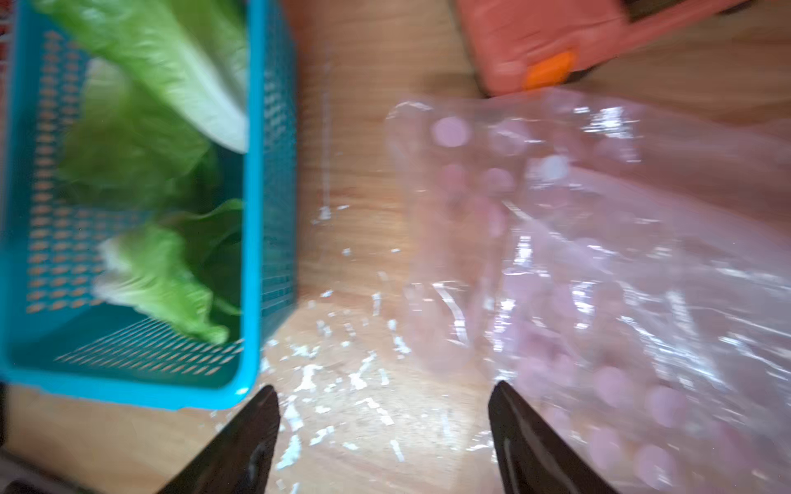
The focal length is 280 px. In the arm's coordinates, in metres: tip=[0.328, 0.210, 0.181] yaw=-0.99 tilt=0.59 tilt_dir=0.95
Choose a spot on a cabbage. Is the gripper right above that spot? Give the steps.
Cabbage: pixel (136, 33)
Going straight down, the gripper lands at: (430, 315)
Offset right in the picture ≈ -0.198 m
Offset up in the picture ≈ 0.196 m
Picture right, in the arm's axes = (cos(yaw), sin(yaw)) = (cos(-0.99), sin(-0.99)) = (0.549, -0.836)
Picture up, in the arm's axes = (-sin(yaw), cos(yaw)) = (0.836, 0.549)
Move = offset right × picture right + offset up × picture up = -0.198 × (0.549, -0.836) + 0.196 × (0.836, 0.549) = (0.055, 0.273) m
Target = tip + move = (0.328, 0.210) + (0.055, 0.273) = (0.383, 0.483) m
Length of the move = √(0.055² + 0.273²) = 0.278 m
Lined up (within 0.02 m)? 0.278 ≥ 0.02, so no
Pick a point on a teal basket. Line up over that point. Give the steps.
Teal basket: pixel (80, 347)
Going straight down, the gripper lands at: (430, 315)
Offset right in the picture ≈ -0.285 m
Offset up in the picture ≈ -0.025 m
Picture right, in the arm's axes = (cos(yaw), sin(yaw)) = (cos(-0.99), sin(-0.99)) = (0.549, -0.836)
Picture up, in the arm's axes = (-sin(yaw), cos(yaw)) = (0.836, 0.549)
Move = offset right × picture right + offset up × picture up = -0.285 × (0.549, -0.836) + (-0.025) × (0.836, 0.549) = (-0.177, 0.225) m
Target = tip + move = (0.328, 0.210) + (-0.177, 0.225) = (0.151, 0.435) m
Length of the move = √((-0.177)² + 0.225²) = 0.286 m
Lined up to begin with (within 0.02 m)? 0.286 ≥ 0.02, so no
